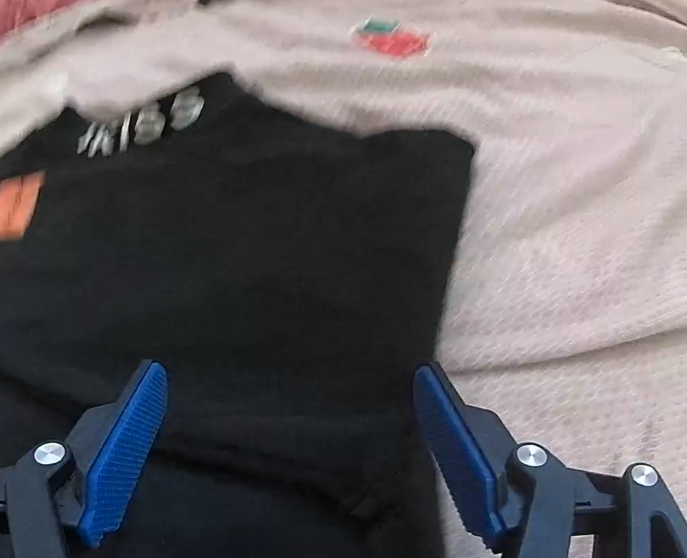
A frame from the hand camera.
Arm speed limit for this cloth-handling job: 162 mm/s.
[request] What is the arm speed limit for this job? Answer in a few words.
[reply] 162 mm/s
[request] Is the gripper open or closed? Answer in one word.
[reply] Open
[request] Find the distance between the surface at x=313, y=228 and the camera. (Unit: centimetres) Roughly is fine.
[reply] 18
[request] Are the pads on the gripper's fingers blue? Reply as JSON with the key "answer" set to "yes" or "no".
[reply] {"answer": "yes"}
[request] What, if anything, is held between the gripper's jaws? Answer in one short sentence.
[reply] Nothing is gripped between the jaws, though they are over or against some black fabric.
